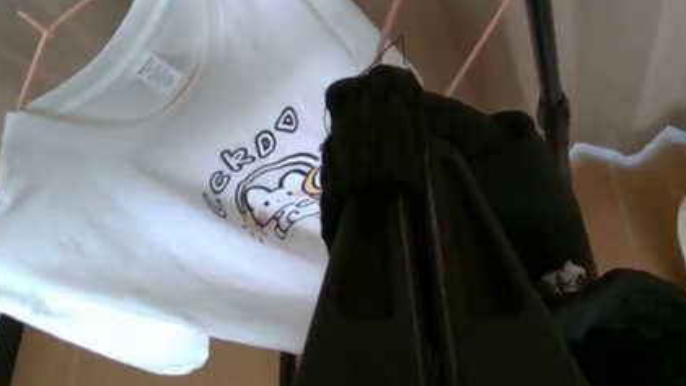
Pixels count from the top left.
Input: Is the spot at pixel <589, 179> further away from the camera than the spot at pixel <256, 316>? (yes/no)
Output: Yes
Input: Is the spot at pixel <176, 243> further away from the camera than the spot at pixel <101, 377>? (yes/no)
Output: No
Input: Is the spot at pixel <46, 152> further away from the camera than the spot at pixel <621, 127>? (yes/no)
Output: No
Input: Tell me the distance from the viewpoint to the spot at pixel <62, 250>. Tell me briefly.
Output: 49.4 centimeters.
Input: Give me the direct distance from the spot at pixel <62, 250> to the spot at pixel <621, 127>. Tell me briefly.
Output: 112.1 centimeters or so.
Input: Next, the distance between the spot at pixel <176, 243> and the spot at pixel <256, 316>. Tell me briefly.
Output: About 18.1 centimeters apart.
